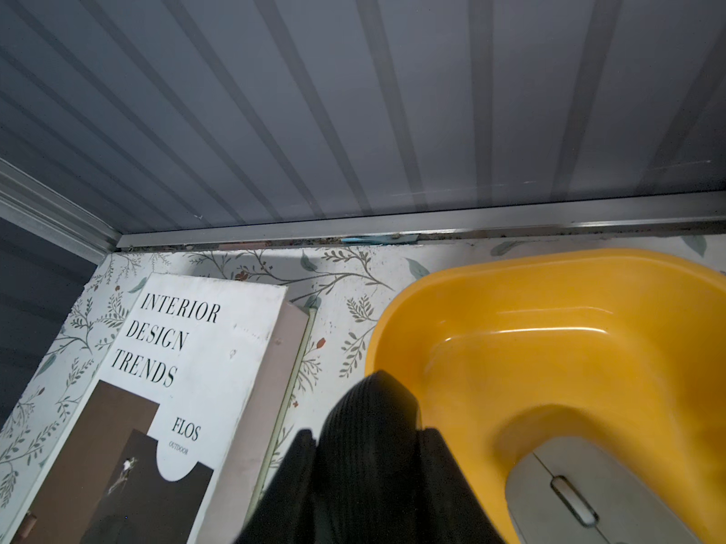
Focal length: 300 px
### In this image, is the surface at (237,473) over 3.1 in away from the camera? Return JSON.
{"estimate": true}

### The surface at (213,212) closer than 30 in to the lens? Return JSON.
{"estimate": true}

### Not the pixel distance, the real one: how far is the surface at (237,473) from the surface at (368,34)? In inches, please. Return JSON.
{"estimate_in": 10.2}

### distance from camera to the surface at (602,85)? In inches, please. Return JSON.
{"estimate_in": 6.9}

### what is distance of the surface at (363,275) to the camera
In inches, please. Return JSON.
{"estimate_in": 10.3}

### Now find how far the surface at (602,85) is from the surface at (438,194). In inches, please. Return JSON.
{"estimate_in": 5.0}

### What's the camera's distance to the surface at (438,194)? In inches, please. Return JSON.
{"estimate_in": 10.8}

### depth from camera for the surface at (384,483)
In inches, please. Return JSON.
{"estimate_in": 2.9}

